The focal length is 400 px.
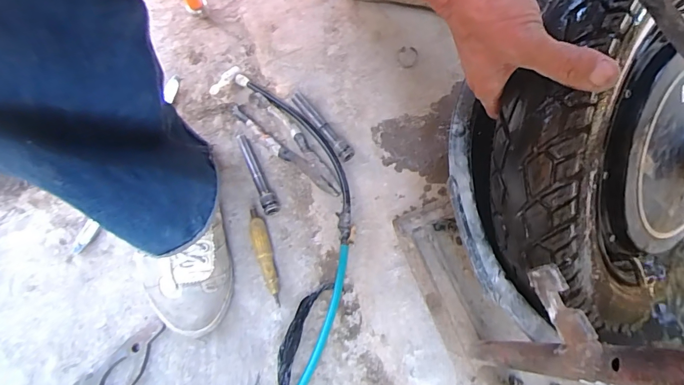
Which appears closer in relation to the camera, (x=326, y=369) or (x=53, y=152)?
(x=53, y=152)

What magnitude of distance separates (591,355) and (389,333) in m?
0.277

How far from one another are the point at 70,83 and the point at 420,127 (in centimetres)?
46.9

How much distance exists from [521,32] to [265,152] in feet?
1.329

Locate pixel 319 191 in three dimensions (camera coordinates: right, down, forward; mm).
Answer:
(-33, -2, 567)

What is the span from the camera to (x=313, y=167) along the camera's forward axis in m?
0.563

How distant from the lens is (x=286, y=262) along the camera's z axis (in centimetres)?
54.0

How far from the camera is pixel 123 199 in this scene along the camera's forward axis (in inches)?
9.73

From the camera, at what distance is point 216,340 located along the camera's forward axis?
50.7 cm

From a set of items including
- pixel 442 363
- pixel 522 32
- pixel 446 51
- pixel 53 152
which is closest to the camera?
pixel 53 152

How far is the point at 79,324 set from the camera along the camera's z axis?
1.676ft

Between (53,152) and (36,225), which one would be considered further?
(36,225)

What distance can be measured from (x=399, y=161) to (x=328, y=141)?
0.107 m

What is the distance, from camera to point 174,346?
0.501 meters

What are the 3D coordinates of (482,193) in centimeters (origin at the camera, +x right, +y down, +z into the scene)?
(13.4, 0.1, 38.3)

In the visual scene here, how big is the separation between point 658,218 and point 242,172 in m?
0.492

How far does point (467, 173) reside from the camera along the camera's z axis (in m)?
0.387

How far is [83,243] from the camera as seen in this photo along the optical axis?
1.764ft

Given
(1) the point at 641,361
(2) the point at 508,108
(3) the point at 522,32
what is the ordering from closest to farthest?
(1) the point at 641,361
(3) the point at 522,32
(2) the point at 508,108

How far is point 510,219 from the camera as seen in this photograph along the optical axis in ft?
1.073

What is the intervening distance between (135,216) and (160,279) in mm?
262

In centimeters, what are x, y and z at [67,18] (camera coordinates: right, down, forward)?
(-12.1, -7.6, 17.6)
